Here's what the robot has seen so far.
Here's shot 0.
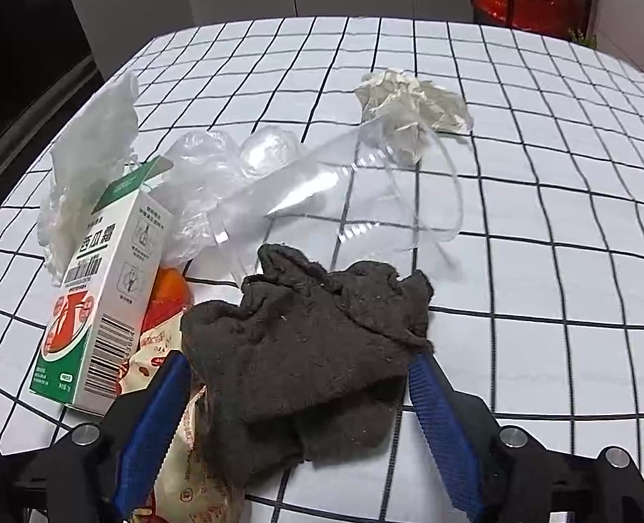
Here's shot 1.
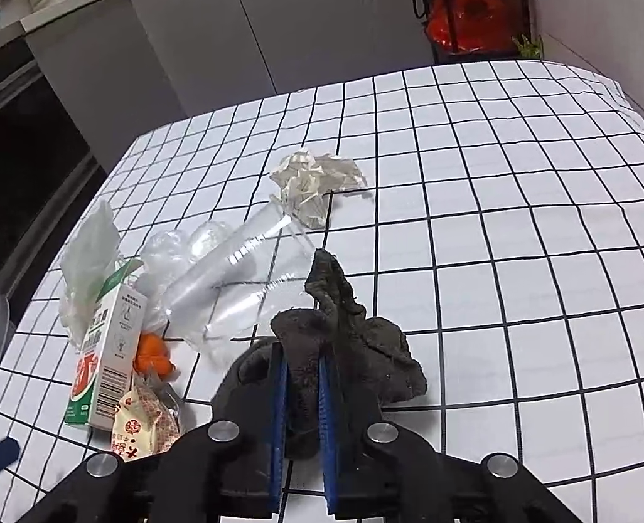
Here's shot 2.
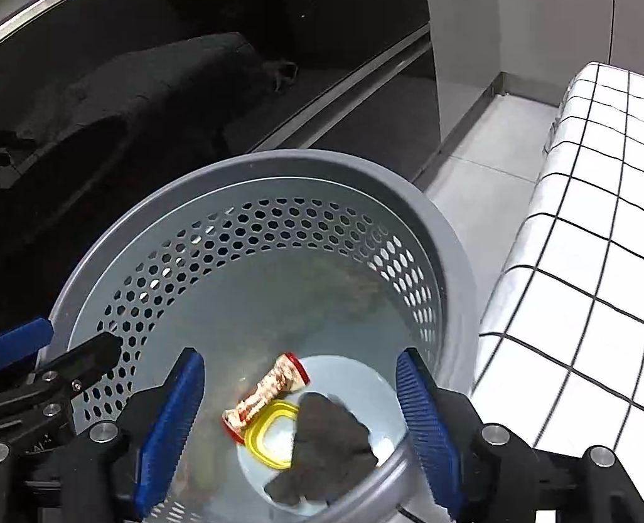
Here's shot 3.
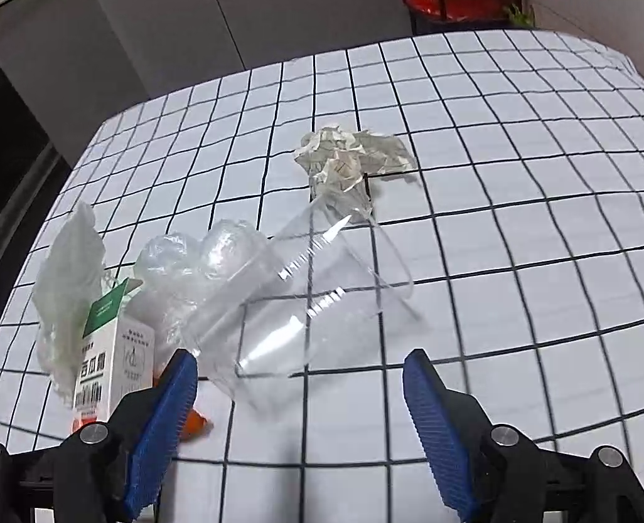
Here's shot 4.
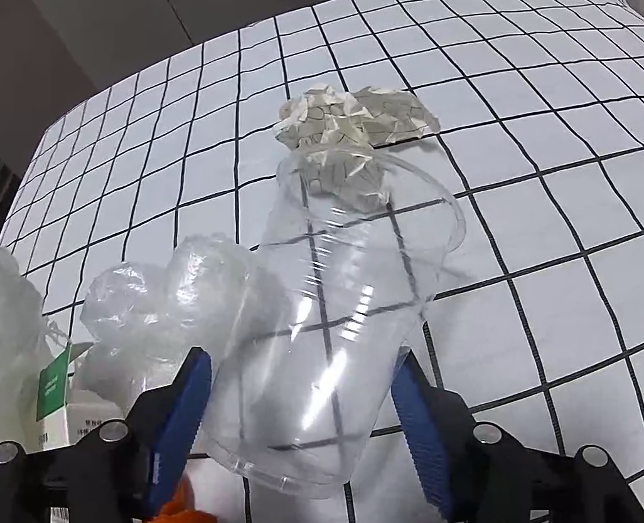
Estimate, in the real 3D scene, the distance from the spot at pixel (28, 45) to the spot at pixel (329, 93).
1.035 m

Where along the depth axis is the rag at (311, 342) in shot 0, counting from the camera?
0.120 m

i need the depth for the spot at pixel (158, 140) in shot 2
0.325 m

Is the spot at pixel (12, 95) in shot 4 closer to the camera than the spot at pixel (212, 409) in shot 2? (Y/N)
N

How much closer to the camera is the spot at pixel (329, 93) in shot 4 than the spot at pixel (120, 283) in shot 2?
0.096 m

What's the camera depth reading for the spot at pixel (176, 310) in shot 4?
0.137 m

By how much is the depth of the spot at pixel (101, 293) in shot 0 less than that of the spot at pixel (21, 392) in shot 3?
0.086 m

